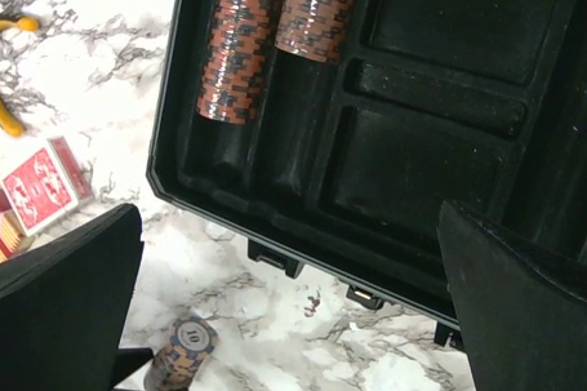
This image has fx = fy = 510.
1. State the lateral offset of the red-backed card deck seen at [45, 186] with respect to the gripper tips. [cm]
23.3 cm left, roughly.
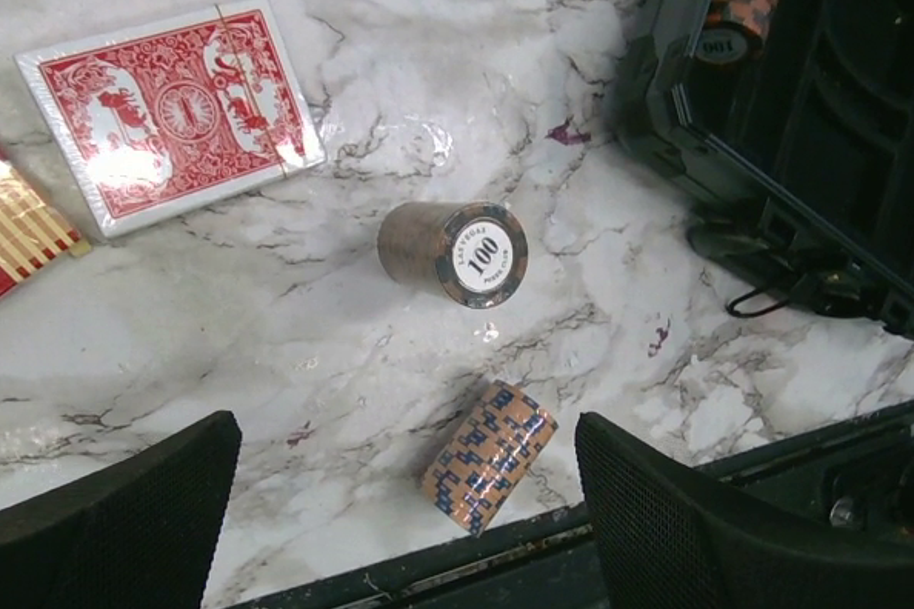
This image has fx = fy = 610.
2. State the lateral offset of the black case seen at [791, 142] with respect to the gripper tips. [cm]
20.3 cm right, roughly.
